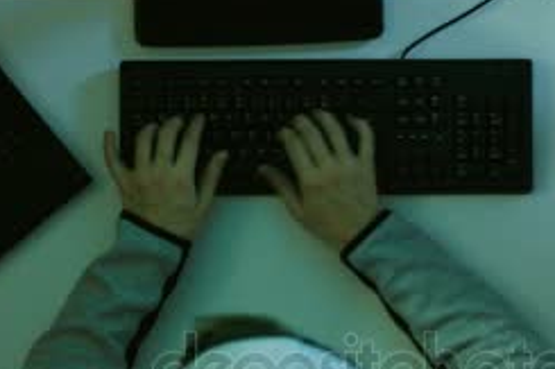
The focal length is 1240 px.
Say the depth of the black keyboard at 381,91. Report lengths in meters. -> 1.34 m.
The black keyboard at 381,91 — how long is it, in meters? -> 0.44 m.
